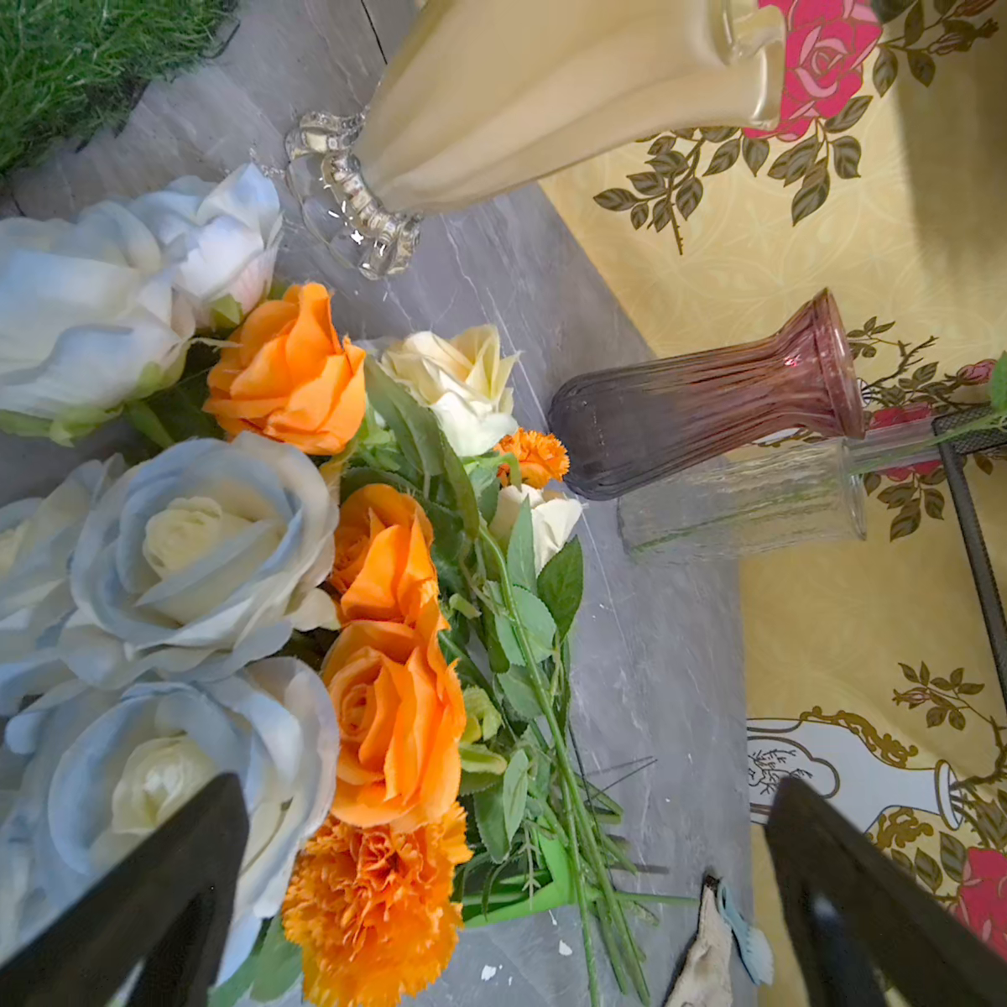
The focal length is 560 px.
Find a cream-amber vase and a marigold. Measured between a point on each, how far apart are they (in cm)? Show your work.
Cream-amber vase: pixel (520, 86), depth ≈ 23.5 cm
Marigold: pixel (369, 910), depth ≈ 20.0 cm
Difference across the image ≈ 30.4 cm
Depth difference = 23.5 − 20.0 = 3.5 cm
Straight-line distance = √(difference across the image² + depth difference²) = √(30.4² + 3.5²) = 30.6 cm
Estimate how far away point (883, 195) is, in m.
0.55
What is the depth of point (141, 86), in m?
0.25
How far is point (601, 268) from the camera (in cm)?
66.7
